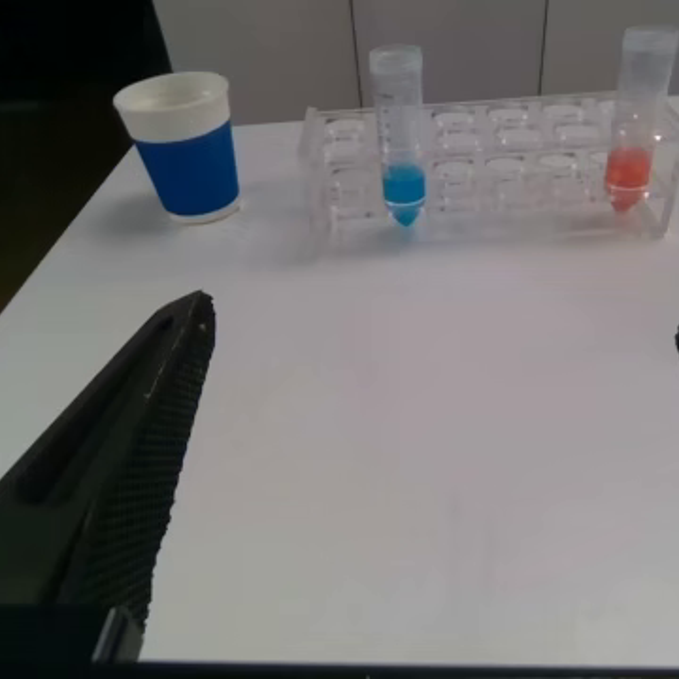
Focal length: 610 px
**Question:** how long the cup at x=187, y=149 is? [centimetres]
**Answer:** Roughly 10.9 centimetres.

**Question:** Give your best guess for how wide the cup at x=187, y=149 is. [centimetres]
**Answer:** 6.3 centimetres, roughly.

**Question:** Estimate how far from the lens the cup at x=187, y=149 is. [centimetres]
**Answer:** Maybe 41.9 centimetres.

